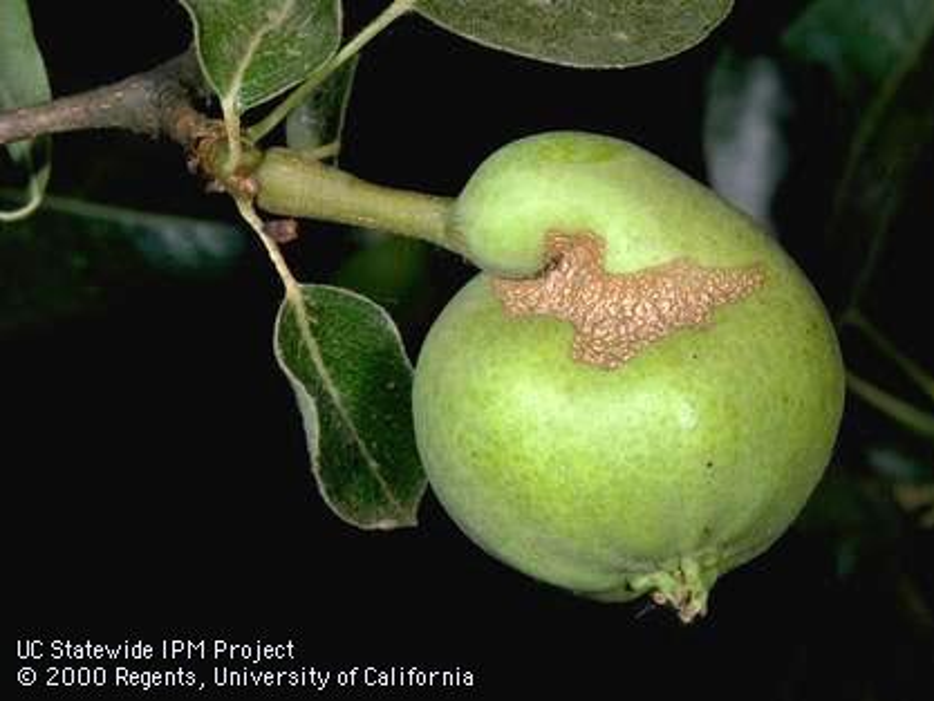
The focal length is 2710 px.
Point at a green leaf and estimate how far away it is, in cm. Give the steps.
Location: (352, 404)
Edge pixels: (319, 285), (388, 527)
Size in pixels = √((388 − 319)² + (527 − 285)²) = 252 px
Physical size ≈ 3.2 cm
Depth = focal length × physical size ÷ size in pixels = 2710 × 3.2 ÷ 252 = 34.4 cm
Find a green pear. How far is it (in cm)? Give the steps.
Location: (623, 375)
Edge pixels: (547, 137), (699, 612)
Size in pixels = √((699 − 547)² + (612 − 137)²) = 499 px
Physical size ≈ 5.8 cm
Depth = focal length × physical size ÷ size in pixels = 2710 × 5.8 ÷ 499 = 31.5 cm
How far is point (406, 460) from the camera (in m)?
0.348
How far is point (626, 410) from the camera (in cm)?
30.5
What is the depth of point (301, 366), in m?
0.342
